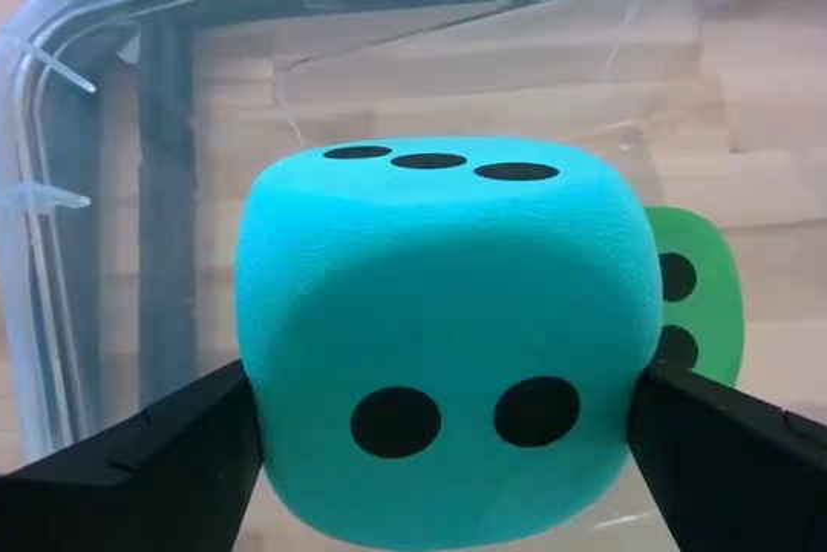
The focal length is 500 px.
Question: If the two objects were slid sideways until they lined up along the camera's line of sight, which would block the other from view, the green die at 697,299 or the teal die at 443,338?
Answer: the teal die

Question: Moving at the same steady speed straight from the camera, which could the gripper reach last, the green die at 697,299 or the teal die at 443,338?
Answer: the green die

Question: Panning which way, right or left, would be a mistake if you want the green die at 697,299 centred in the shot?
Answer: left

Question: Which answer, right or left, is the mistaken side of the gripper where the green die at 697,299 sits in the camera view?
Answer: left

